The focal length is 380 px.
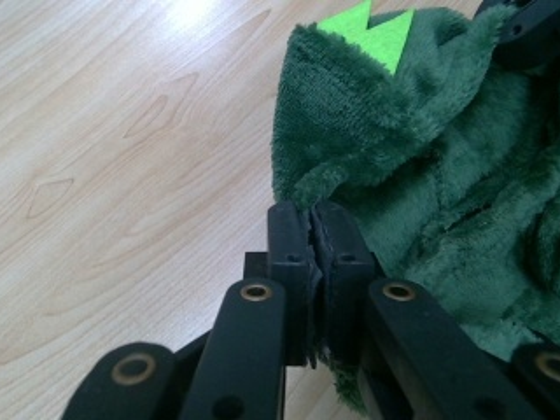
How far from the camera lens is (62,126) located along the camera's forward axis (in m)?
0.222

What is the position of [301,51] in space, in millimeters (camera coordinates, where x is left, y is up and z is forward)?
(-6, 42, 100)

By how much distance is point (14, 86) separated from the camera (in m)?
0.235

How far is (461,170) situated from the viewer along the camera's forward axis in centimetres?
13.8

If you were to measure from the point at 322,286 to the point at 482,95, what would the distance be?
4.08 inches

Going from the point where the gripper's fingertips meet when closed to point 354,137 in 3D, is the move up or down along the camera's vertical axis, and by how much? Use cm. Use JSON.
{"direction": "up", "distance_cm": 2.6}

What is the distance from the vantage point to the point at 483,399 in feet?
0.158

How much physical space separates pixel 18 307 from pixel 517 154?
230 mm

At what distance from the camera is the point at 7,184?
207 millimetres

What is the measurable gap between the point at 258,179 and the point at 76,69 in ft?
0.481

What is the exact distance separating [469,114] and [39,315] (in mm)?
209

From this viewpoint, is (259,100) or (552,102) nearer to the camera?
(552,102)

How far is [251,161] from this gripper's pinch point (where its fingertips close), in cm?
10.7

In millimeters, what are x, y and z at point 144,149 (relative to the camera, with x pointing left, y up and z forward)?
(78, 35, 215)

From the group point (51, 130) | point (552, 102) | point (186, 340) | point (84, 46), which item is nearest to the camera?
point (552, 102)

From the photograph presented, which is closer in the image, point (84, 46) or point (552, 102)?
point (552, 102)

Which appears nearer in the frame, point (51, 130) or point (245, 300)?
point (245, 300)

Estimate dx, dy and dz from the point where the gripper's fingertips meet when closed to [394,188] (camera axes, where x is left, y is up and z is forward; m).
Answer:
(-0.031, 0.013, 0.011)

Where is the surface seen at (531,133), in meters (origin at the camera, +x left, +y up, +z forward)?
(-0.094, 0.029, 0.145)

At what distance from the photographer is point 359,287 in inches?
3.01

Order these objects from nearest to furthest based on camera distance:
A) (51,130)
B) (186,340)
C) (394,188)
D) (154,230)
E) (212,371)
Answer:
(212,371), (394,188), (186,340), (154,230), (51,130)

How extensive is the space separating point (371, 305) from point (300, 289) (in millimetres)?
16

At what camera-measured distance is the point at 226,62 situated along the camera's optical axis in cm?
24.1

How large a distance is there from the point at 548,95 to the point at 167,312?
0.598ft

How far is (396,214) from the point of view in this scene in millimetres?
119

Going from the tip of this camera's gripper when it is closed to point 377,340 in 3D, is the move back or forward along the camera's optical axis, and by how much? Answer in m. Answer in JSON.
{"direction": "back", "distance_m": 0.046}

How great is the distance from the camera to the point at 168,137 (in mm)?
218
